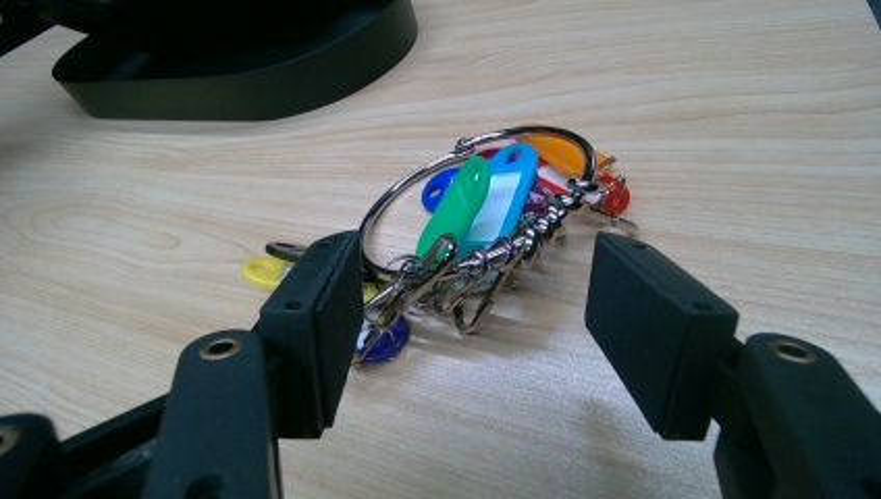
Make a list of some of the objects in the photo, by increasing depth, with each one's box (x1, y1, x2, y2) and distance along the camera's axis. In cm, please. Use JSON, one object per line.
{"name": "plastic key tag", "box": [416, 156, 490, 258], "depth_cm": 13.6}
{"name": "plastic key tag", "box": [355, 316, 409, 364], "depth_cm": 13.8}
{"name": "plastic key tag", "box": [241, 256, 293, 291], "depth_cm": 14.3}
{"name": "plastic key tag", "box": [459, 143, 538, 254], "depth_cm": 15.5}
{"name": "plastic key tag", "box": [517, 135, 586, 179], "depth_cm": 16.3}
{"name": "plastic key tag", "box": [538, 164, 569, 195], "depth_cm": 16.9}
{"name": "plastic key tag", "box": [422, 168, 459, 212], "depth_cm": 18.6}
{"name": "black tray", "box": [52, 0, 418, 121], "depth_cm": 24.1}

